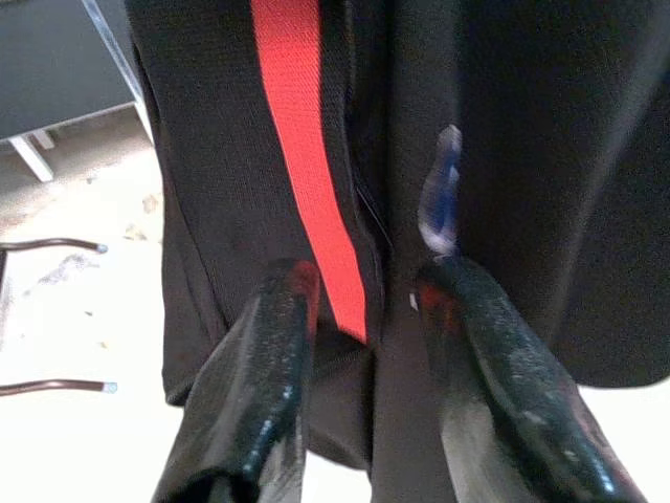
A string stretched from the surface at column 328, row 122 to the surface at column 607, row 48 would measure 5.3 centimeters.
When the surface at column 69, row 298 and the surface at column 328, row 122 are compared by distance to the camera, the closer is the surface at column 328, row 122.
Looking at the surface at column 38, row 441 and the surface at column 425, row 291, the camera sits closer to the surface at column 425, row 291.
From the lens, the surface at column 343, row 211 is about 10.1 centimeters away.
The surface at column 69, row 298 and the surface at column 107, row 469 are 40.0 centimeters apart.
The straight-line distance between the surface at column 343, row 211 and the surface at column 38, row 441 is 98.7 centimeters.
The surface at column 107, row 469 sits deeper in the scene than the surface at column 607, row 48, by 69.5 centimeters.
